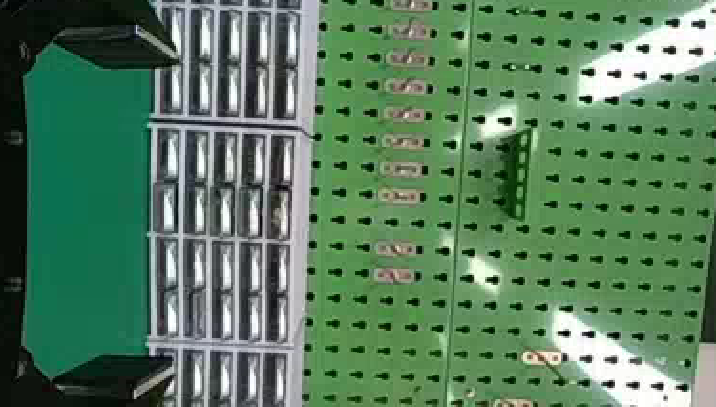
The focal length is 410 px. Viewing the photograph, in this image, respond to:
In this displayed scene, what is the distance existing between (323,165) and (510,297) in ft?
1.425

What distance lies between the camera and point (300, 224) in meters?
0.683

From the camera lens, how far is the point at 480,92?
30.31 inches

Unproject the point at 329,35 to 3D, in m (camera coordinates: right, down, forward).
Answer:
(-0.052, -0.305, 0.756)

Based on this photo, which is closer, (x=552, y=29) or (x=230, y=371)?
(x=230, y=371)

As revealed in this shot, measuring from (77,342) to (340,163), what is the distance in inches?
18.90

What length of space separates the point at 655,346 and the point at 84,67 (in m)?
1.045

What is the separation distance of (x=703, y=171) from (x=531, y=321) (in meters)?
0.433

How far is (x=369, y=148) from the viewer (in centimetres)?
76.4

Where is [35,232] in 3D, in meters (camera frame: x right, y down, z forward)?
(-0.334, 0.030, 0.434)

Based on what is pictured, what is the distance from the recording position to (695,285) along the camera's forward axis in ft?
2.513

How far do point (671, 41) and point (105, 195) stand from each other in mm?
971

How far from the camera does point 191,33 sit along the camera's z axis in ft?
2.001

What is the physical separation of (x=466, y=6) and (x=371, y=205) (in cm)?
40.3

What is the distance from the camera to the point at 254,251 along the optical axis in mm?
621

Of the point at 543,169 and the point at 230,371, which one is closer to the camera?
the point at 230,371

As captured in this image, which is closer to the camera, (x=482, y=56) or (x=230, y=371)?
(x=230, y=371)

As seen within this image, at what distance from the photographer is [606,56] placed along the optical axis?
0.747 meters

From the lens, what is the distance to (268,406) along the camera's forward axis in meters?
0.632

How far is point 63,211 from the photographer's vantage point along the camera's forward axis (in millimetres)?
471

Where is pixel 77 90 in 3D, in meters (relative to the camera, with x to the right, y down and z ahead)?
(-0.325, -0.131, 0.487)
